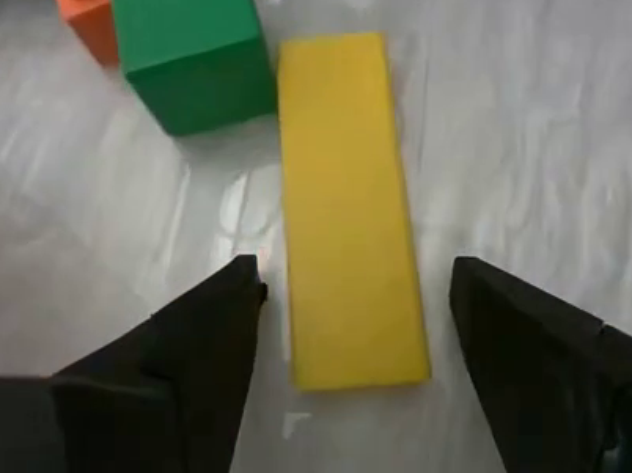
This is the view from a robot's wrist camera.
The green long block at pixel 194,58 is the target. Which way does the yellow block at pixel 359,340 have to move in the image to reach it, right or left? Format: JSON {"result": "left"}
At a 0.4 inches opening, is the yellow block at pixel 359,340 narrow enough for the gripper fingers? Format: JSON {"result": false}
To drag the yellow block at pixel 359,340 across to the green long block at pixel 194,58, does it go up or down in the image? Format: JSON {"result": "up"}
